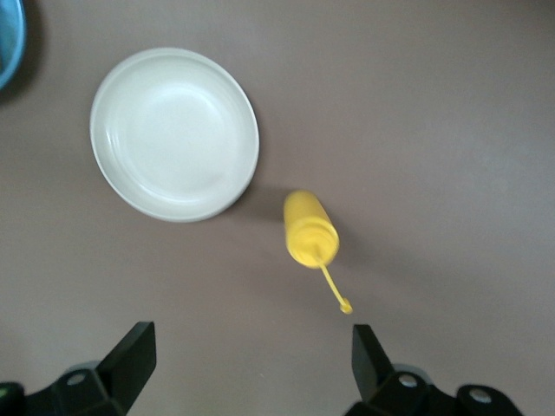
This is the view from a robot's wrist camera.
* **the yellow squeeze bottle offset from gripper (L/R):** Right: 4.1 centimeters.
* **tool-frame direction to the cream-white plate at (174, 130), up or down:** Up.
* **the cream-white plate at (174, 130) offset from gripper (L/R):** Left: 11.7 centimeters.
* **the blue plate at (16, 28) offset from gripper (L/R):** Left: 28.3 centimeters.
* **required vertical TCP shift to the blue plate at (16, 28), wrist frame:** Up: 23.7 centimeters.
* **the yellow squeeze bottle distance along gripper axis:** 14.6 centimeters.
